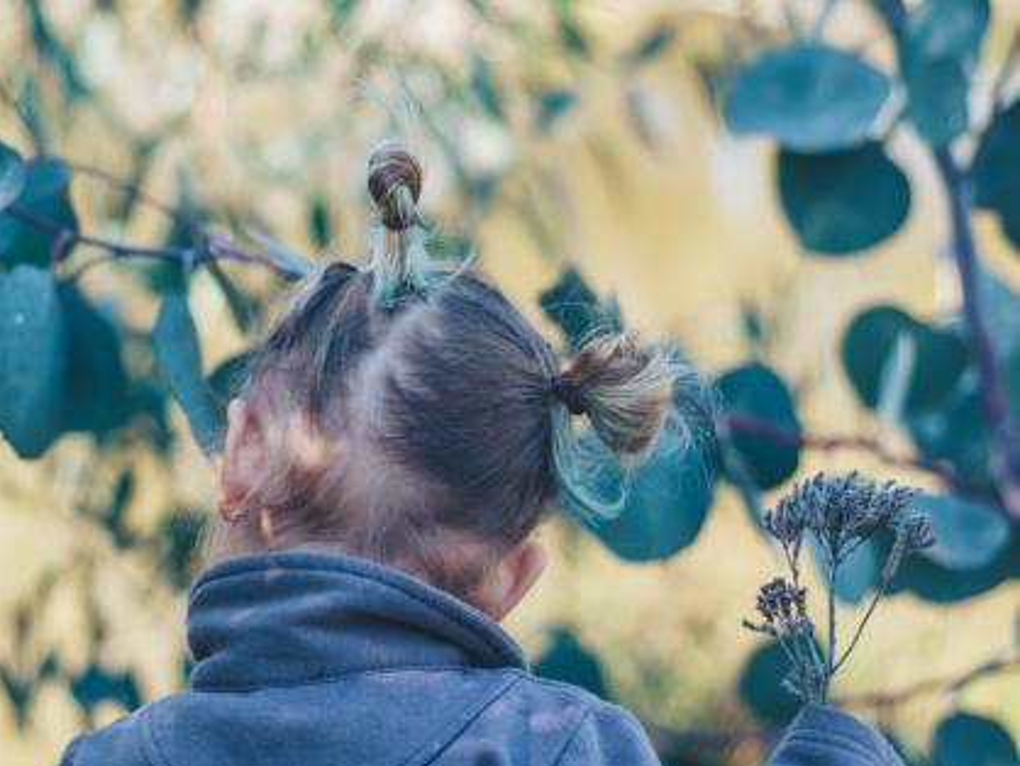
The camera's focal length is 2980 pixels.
What's the real length of the hoodie collar, longest dimension? A rough figure will do. 14 centimetres
Checking: how far is the hoodie collar from my camera right now? A rough figure will do. 128 centimetres
